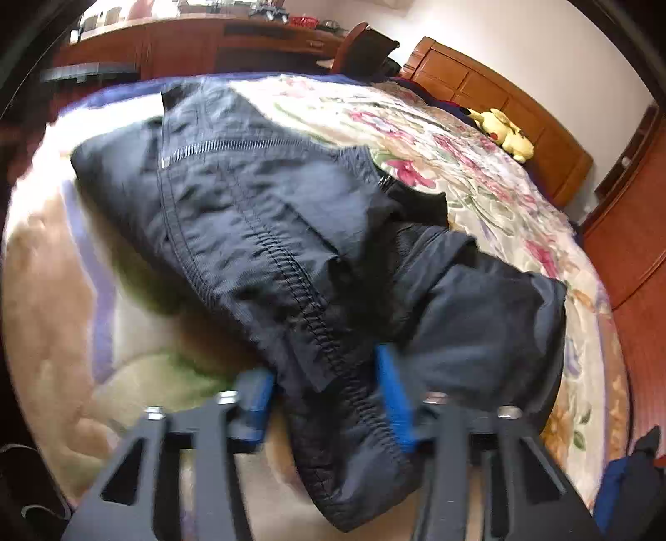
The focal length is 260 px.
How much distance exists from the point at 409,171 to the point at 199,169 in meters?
0.413

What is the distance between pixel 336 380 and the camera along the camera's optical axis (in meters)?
0.106

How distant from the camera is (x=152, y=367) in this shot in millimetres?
108

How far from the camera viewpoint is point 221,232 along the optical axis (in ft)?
0.383

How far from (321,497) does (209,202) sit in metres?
0.161

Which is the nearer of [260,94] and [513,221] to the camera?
[260,94]

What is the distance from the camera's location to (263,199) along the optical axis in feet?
0.422

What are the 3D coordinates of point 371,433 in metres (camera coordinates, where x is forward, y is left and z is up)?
(0.099, -0.017, -0.066)

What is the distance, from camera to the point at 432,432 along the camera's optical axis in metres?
0.060

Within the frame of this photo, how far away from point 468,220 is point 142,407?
0.509 meters

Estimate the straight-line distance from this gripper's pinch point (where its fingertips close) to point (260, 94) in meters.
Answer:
0.617

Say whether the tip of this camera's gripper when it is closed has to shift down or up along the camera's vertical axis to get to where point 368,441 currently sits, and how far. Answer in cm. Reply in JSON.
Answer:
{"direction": "down", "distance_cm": 3.3}

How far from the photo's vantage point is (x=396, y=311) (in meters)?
0.133

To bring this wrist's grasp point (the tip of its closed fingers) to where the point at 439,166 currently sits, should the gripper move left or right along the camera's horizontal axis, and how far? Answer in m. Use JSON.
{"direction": "right", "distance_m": 0.267}

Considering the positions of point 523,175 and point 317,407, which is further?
point 523,175

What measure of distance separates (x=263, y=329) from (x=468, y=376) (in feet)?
0.362

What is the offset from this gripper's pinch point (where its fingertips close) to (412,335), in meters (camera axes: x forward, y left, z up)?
(0.005, -0.042, 0.008)

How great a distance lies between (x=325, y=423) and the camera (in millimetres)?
103

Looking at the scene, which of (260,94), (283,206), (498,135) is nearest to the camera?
(283,206)

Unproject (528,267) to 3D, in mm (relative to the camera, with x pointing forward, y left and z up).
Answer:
(430, -414, 34)

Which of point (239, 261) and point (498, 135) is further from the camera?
point (498, 135)

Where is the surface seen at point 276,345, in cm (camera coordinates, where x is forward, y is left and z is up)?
(10.5, 2.4, -2.6)

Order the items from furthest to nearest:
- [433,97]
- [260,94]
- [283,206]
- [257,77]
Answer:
1. [433,97]
2. [257,77]
3. [260,94]
4. [283,206]

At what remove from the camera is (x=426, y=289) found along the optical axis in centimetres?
14.0

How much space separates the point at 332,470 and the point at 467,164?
0.944 m

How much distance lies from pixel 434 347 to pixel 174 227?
0.156 meters

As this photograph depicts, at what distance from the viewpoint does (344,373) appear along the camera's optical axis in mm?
107
